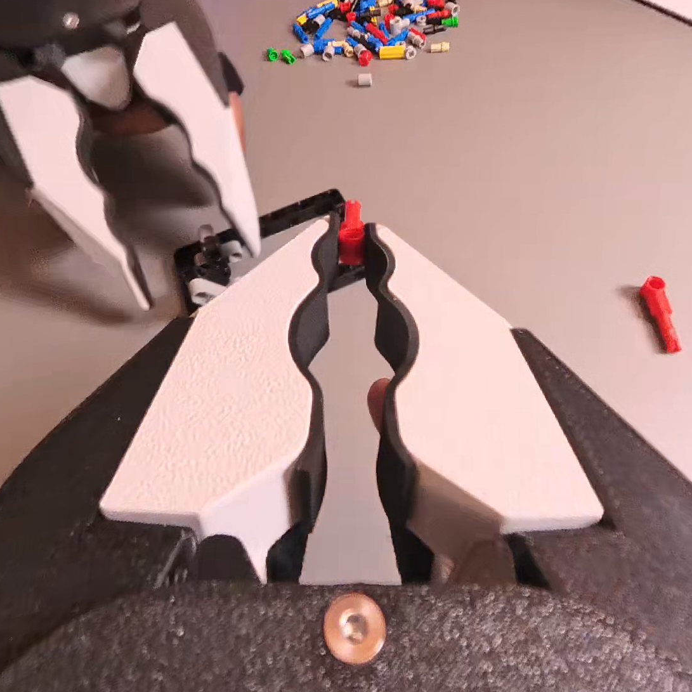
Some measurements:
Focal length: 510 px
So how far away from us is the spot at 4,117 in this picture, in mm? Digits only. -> 190
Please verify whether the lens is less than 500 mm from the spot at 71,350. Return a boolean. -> True
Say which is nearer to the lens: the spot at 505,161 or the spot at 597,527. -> spot at 597,527
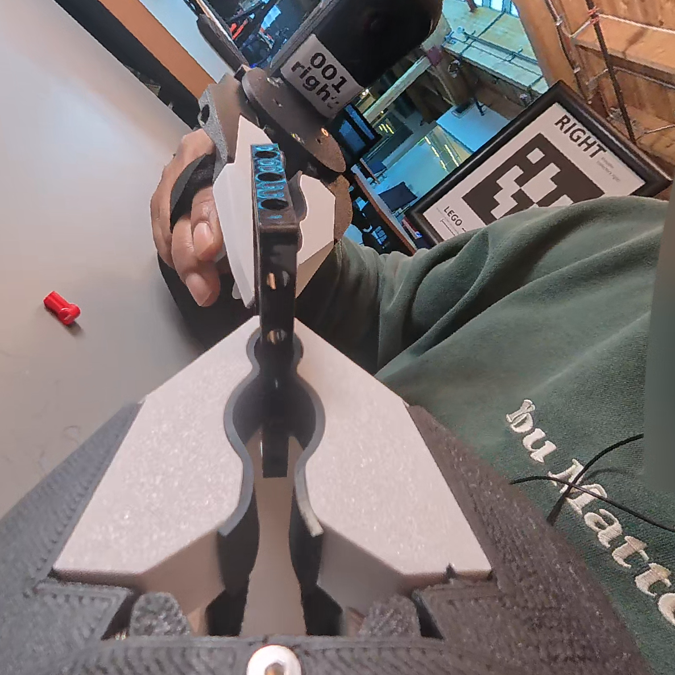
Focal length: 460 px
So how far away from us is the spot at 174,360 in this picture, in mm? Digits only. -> 261
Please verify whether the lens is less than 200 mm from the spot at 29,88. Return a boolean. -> False
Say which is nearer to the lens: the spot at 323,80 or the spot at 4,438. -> spot at 4,438
